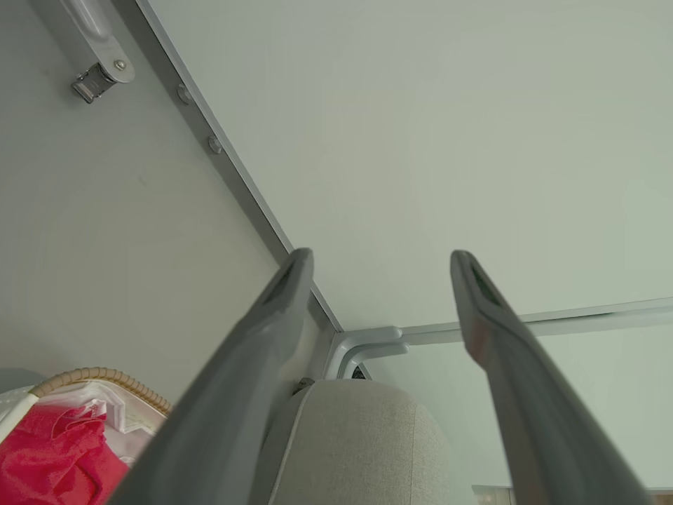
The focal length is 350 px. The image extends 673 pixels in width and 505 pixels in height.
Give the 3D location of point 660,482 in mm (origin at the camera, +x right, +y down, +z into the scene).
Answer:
(1022, 735, 958)

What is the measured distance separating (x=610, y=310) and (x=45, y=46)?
1.032m

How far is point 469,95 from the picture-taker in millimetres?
471

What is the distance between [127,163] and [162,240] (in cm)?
12.5

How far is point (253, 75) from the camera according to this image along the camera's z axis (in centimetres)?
53.2

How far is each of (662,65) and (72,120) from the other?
763 millimetres

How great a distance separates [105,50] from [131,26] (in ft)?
0.518

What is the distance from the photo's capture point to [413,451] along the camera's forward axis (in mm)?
530

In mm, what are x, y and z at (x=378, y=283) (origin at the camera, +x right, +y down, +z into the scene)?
(94, 67, 759)

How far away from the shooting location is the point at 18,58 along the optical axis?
16.57 inches

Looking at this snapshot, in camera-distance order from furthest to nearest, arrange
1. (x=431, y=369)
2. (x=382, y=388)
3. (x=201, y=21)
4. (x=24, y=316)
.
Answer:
(x=431, y=369)
(x=382, y=388)
(x=201, y=21)
(x=24, y=316)

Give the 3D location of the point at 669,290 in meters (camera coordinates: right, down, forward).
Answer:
(0.623, 0.072, 0.573)

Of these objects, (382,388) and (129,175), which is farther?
(382,388)

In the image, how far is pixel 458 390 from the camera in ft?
3.063

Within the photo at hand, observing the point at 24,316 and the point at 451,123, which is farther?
the point at 451,123

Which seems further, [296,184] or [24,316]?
[296,184]

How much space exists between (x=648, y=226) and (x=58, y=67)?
0.906 meters

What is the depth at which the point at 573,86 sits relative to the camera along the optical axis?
0.419m

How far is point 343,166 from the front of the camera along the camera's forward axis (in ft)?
1.955

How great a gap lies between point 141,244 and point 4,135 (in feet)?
0.652

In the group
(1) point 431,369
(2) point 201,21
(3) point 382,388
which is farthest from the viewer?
(1) point 431,369

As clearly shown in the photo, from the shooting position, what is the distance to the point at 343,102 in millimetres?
525

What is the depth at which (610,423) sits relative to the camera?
2.707 ft
